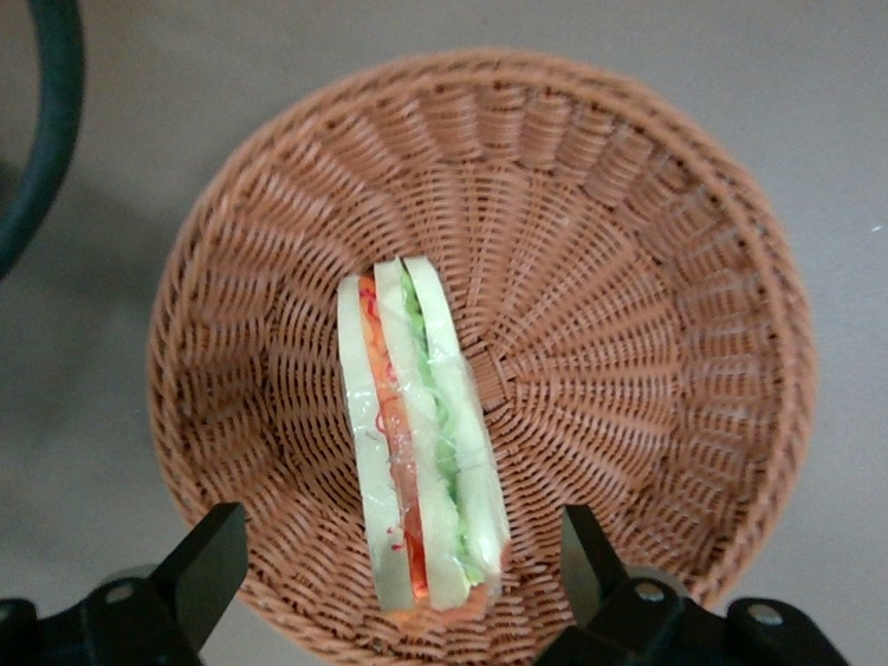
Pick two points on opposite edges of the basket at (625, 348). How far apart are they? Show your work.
Physical span ≈ 29.1 cm
Edge pixels: (160, 459), (791, 258)
Span in pixels = √((791 − 160)² + (459 − 258)²) = 662 px
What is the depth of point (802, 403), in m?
0.234
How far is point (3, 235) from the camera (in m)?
0.283
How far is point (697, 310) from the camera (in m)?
0.263
